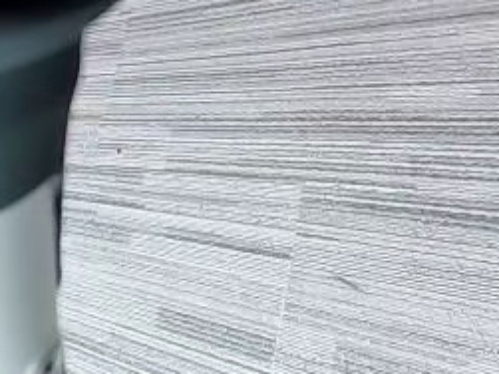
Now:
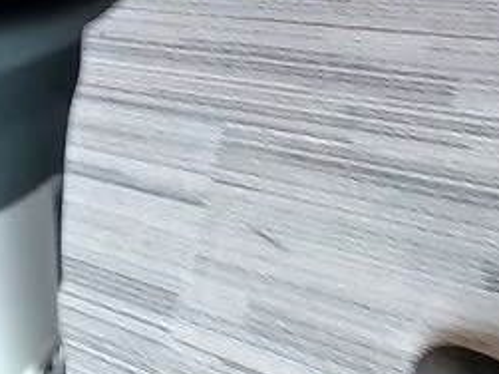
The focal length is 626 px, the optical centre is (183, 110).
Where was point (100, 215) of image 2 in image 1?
[203, 274]
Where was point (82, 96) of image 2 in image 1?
[179, 170]
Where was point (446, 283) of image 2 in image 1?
out of view
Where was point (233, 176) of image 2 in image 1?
[313, 228]
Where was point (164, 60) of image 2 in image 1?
[248, 127]
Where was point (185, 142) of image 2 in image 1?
[271, 198]
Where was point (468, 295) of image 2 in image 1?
out of view
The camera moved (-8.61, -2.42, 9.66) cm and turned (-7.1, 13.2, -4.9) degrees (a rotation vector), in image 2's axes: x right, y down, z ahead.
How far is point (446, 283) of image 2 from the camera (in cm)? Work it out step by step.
Match in image 1: out of view, so can't triangulate
Depth: about 58.2 cm
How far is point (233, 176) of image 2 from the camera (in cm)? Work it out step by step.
Match in image 1: (313, 228)
Lens distortion: small
Without the rotation = (313, 228) rotated by (7.1, -13.2, 4.9) degrees = (159, 152)
Parallax in x = 159 - 233 = -74 px
Pixels from centre = 159 - 183 = -24 px
Depth = (focal length * move right - pixels from centre * move ahead) / parallax = (626 * (-8.61) - (-24) * 9.66) / (-74) = (-5389.86 - (-231.84)) / (-74) = -5158.02 / (-74) = 69.7 cm
